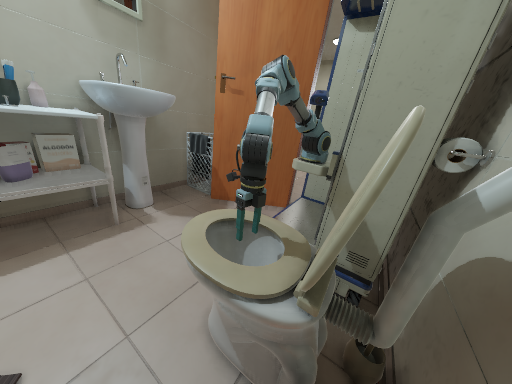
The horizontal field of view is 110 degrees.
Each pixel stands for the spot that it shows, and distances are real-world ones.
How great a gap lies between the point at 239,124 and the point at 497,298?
1473 mm

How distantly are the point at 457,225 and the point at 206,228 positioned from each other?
1.797 feet

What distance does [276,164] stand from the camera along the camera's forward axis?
5.193ft

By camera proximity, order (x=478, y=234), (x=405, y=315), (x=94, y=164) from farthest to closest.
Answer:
(x=94, y=164) > (x=478, y=234) > (x=405, y=315)

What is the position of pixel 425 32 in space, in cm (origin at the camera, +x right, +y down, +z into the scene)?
(46.8, -44.1, 50.1)

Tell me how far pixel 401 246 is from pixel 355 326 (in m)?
0.786

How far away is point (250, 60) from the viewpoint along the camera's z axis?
131.0 centimetres

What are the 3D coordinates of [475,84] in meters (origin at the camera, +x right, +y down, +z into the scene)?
(0.925, -0.453, 0.764)

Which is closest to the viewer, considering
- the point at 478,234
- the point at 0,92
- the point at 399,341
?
the point at 478,234

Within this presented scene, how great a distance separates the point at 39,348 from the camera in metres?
0.556

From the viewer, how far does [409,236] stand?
88.6cm

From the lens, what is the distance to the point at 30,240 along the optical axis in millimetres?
951

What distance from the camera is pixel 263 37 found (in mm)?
1261

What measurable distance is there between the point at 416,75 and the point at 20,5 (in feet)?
5.609

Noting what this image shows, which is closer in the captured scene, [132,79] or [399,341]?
[399,341]

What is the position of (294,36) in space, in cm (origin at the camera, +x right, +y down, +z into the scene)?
(26.7, -108.0, 125.8)

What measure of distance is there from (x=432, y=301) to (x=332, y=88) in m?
1.303

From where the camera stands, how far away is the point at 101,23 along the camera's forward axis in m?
1.094

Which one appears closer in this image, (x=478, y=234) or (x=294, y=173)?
(x=478, y=234)

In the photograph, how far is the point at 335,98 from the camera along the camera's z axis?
1.293m

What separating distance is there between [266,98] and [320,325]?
65.9 centimetres

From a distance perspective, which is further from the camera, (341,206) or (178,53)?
(178,53)

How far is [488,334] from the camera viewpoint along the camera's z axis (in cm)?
31.8
